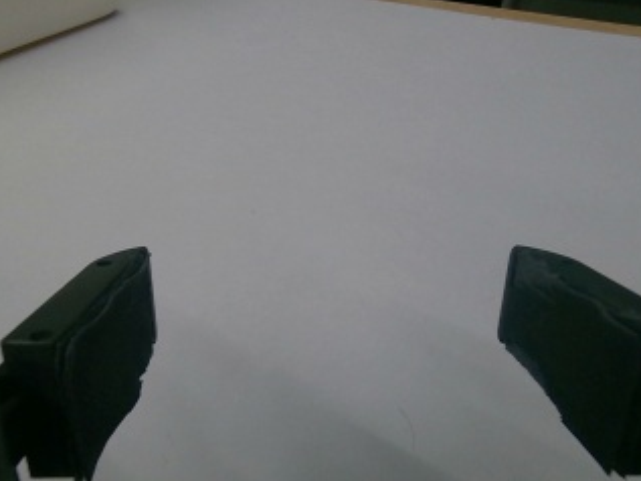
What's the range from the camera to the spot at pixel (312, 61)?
~314 mm

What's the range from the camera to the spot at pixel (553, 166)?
~227 mm

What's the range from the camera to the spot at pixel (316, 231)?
~186 mm

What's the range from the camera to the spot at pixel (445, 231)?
~188 mm

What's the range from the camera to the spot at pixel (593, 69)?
~311 mm

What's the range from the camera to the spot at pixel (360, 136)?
~241 mm

